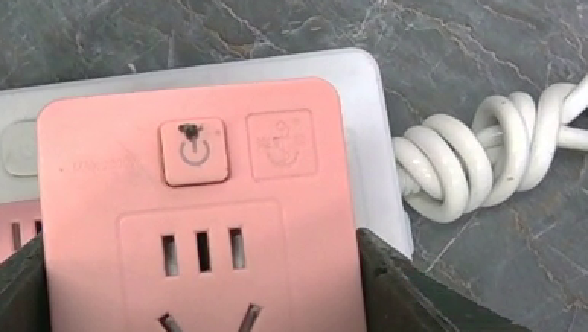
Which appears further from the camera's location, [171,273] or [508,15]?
[508,15]

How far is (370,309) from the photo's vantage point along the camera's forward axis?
0.125 metres

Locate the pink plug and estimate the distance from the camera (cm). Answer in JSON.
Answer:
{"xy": [201, 319], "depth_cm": 12.1}

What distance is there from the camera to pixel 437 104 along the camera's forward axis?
0.230 meters

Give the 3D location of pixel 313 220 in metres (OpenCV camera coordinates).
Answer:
(0.003, 0.010, 0.127)

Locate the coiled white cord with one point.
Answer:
[488,143]

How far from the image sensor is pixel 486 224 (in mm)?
227

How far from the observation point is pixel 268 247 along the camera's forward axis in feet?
0.410

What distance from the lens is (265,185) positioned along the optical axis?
12.6cm

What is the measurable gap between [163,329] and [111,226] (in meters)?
0.021

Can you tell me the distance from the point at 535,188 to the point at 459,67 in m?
0.048

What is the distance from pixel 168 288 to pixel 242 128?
0.033m

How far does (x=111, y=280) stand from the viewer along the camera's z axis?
0.389 feet

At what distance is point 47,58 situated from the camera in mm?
211

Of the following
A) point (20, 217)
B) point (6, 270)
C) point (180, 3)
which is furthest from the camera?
point (180, 3)

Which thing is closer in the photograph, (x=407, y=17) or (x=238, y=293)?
(x=238, y=293)

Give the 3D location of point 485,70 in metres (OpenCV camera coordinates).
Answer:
(0.064, -0.033, 0.234)

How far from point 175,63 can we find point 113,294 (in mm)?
115

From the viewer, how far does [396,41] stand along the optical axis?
9.08 inches
